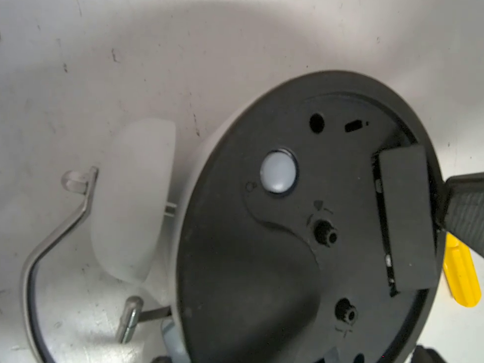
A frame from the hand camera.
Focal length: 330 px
As far as I can tell, the rectangular hatch is 130 mm from the camera.
Judging from the image, the rectangular hatch is about 54 mm long.
The rectangular hatch is roughly 18 mm across.
